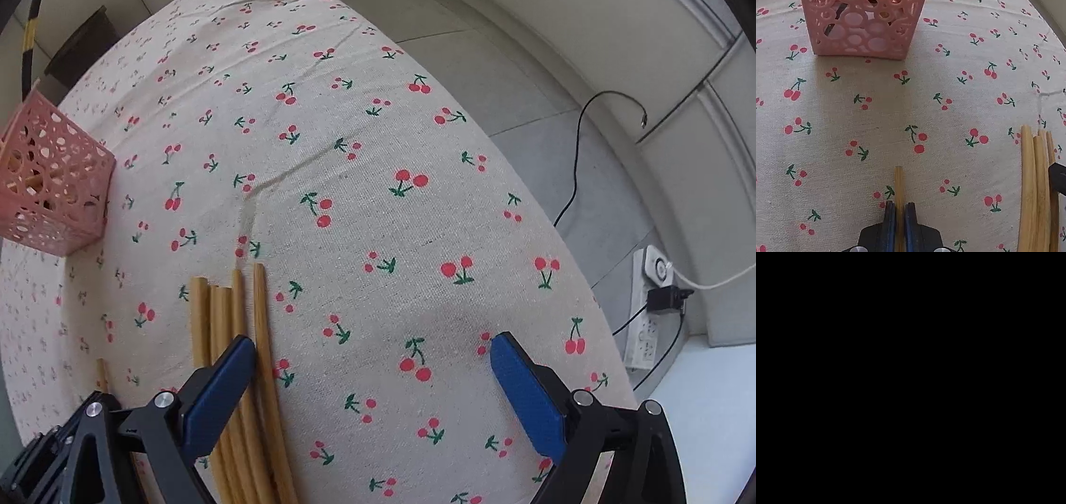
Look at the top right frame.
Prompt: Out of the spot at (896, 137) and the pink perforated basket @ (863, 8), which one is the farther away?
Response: spot at (896, 137)

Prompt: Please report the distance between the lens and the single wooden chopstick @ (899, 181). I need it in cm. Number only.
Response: 12.8

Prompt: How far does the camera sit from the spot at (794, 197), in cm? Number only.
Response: 11.1

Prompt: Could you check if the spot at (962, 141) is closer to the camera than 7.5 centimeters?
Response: no

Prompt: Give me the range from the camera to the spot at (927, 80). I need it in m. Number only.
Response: 0.160

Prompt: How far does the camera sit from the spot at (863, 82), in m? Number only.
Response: 0.148

